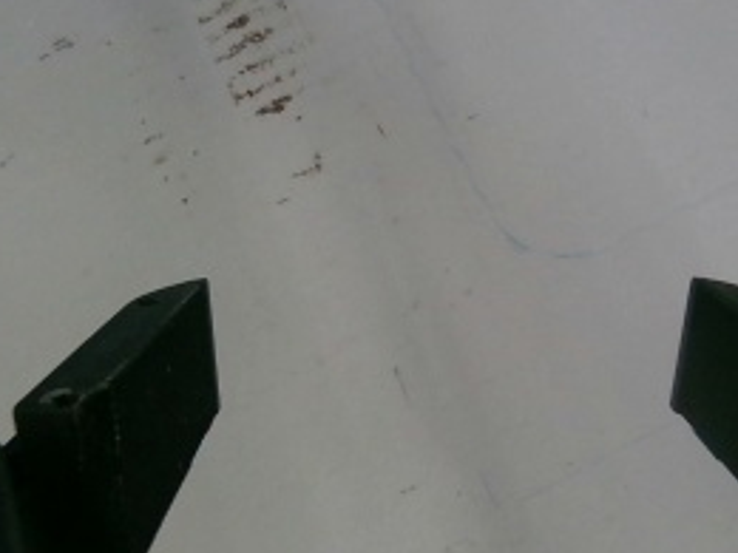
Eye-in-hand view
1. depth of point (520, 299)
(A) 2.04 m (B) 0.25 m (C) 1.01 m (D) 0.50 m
(B)
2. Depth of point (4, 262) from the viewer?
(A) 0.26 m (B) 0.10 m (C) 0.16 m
(A)
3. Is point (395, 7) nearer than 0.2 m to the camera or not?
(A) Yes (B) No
(B)
